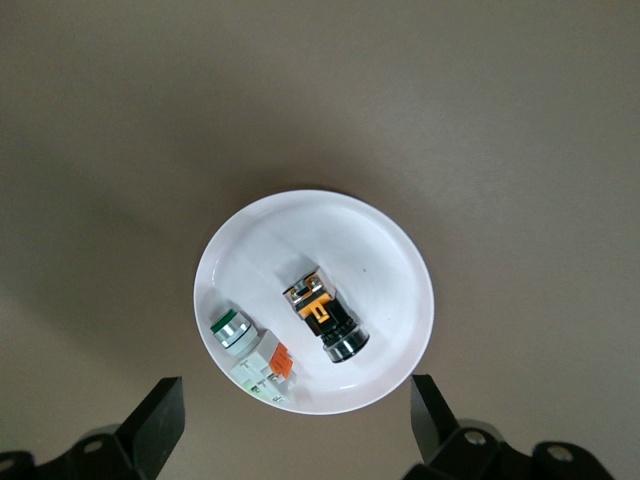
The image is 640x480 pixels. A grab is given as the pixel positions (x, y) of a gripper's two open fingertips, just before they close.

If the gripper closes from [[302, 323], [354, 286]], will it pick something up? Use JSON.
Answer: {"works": true}

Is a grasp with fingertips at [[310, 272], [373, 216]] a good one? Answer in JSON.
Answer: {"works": false, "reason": "finger_hits_object"}

